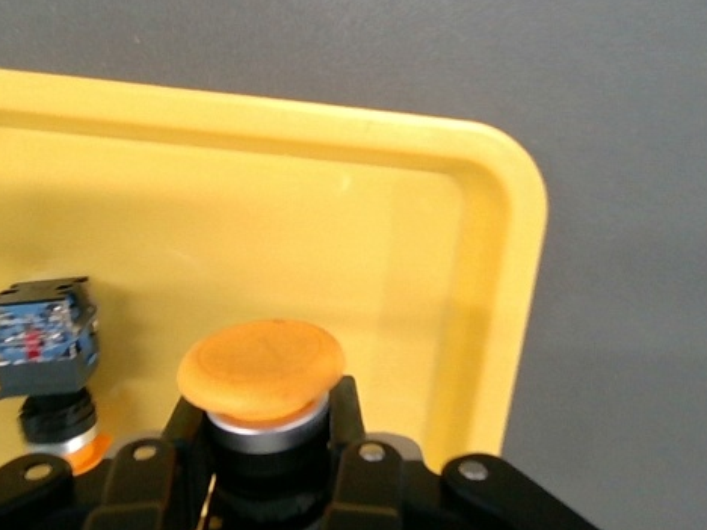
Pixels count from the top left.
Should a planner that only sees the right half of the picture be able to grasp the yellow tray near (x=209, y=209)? no
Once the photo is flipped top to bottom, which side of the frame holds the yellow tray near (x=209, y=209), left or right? left
